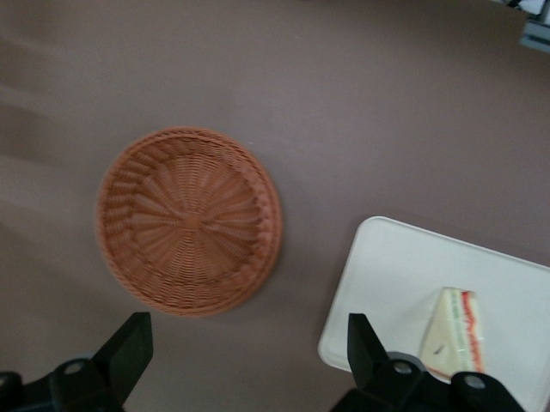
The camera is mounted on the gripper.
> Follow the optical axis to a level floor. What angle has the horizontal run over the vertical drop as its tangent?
6°.
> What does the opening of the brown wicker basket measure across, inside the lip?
275 millimetres.
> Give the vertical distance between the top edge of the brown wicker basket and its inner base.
48 millimetres.
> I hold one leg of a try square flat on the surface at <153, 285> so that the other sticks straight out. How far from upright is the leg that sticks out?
50°.
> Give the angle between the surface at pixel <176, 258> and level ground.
6°.
